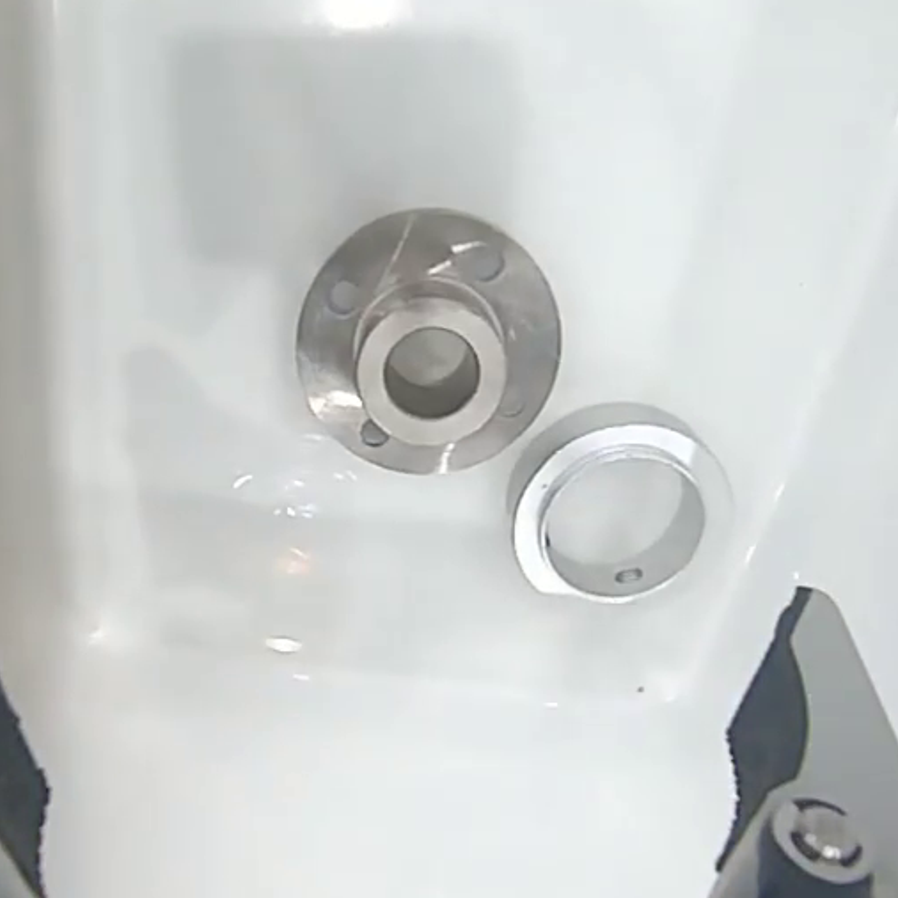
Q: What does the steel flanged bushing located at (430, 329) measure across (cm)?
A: approximately 5.5cm
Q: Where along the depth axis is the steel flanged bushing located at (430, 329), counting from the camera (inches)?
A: approximately 6.5in
